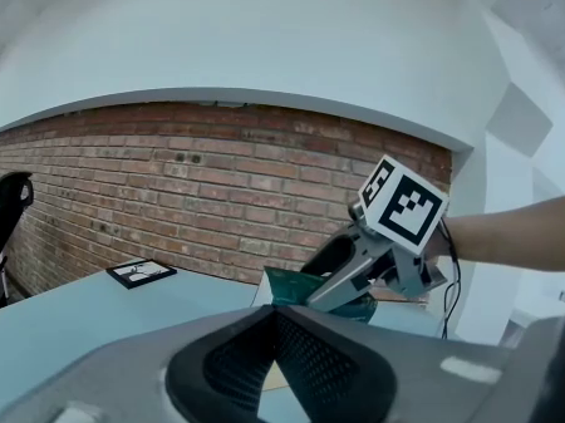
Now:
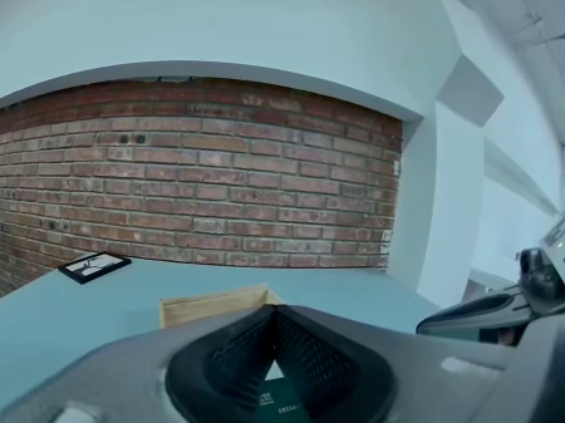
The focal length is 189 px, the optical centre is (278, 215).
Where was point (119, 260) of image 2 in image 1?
[166, 269]
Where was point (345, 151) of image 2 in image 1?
hidden
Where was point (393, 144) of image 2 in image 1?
[442, 175]
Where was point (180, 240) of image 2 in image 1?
[225, 257]
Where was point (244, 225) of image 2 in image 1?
[288, 249]
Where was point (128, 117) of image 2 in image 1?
[185, 137]
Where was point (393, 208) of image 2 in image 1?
hidden
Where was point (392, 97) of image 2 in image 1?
[442, 127]
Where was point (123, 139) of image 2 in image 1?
[179, 158]
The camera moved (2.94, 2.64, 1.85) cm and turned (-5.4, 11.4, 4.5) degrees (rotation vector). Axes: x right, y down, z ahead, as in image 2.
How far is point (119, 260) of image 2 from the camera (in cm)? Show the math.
In image 1: (166, 269)
Lens distortion: too large to triangulate
Depth ≈ 54.1 cm
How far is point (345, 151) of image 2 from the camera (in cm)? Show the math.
In image 1: hidden, so can't triangulate
Depth ≈ 70.5 cm
